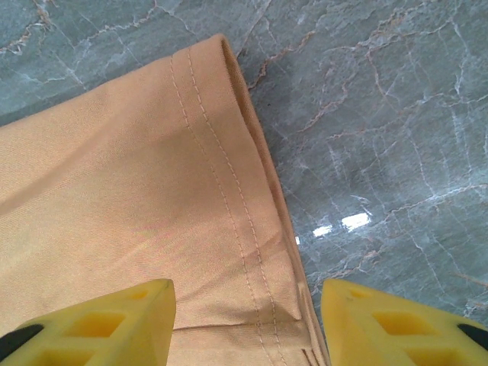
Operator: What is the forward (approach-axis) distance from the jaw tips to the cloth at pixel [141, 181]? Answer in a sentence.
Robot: The approach-axis offset between the TCP and the cloth at pixel [141, 181] is 0.034 m.
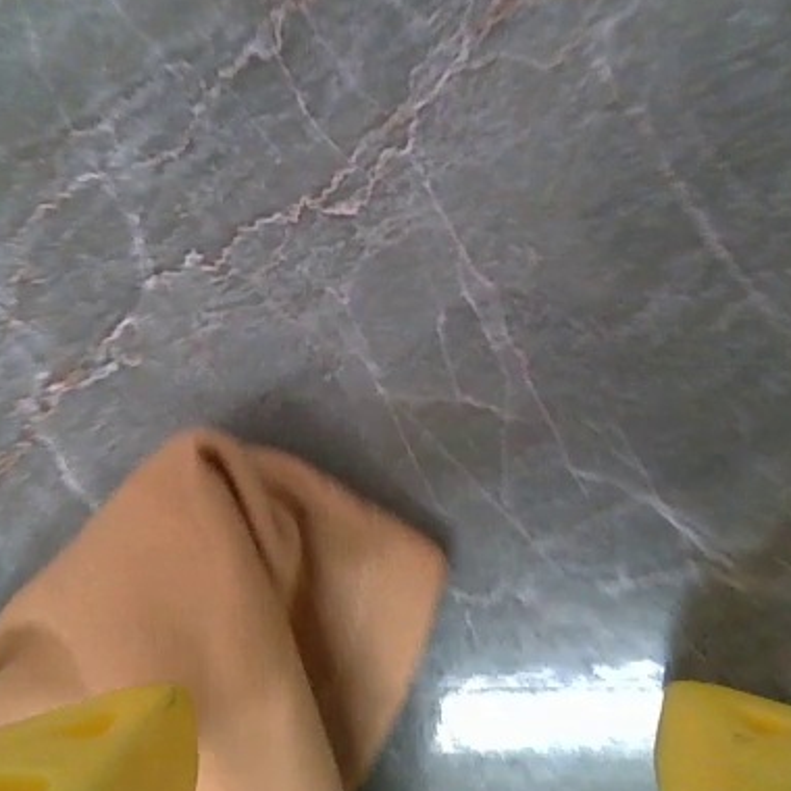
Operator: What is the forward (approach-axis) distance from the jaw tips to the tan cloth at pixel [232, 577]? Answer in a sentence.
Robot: The approach-axis offset between the TCP and the tan cloth at pixel [232, 577] is 0.017 m.
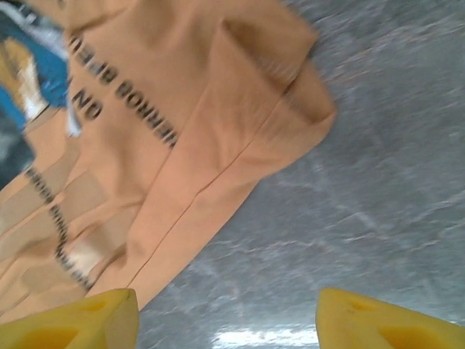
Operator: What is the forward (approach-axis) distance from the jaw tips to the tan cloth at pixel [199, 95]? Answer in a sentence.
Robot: The approach-axis offset between the TCP and the tan cloth at pixel [199, 95] is 0.081 m.
